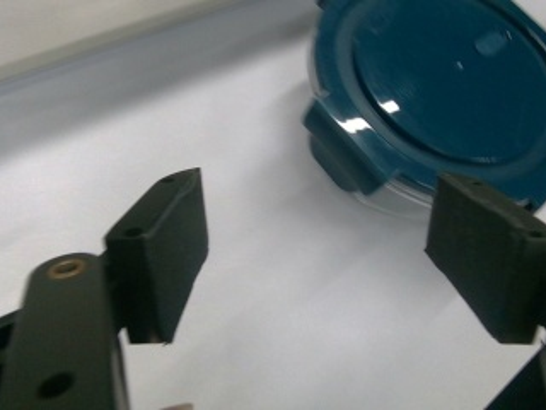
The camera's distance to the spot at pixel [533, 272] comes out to 0.07 m.
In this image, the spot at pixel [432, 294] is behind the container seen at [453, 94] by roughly 0.03 m.
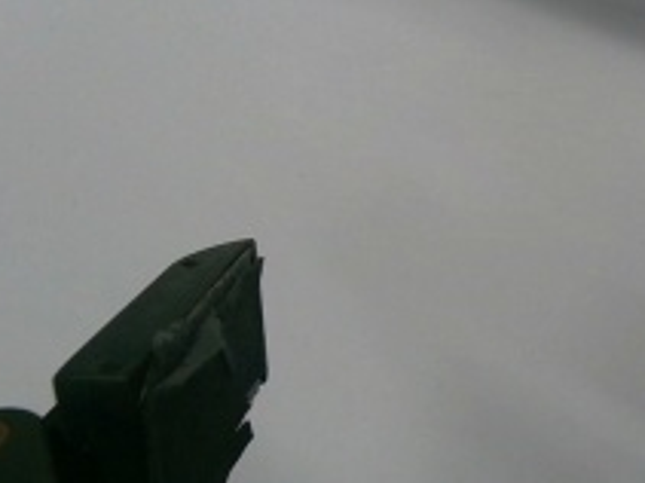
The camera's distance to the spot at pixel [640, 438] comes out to 0.16 m.
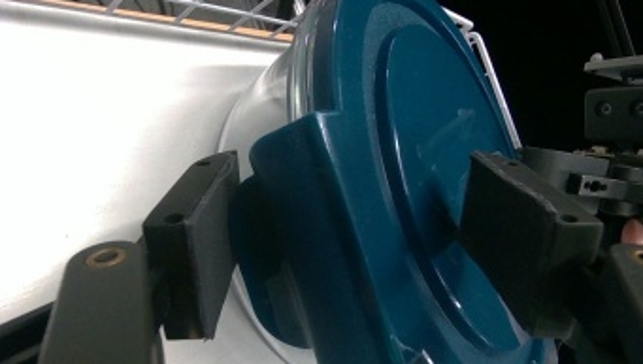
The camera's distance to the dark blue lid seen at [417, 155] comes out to 0.11 m.
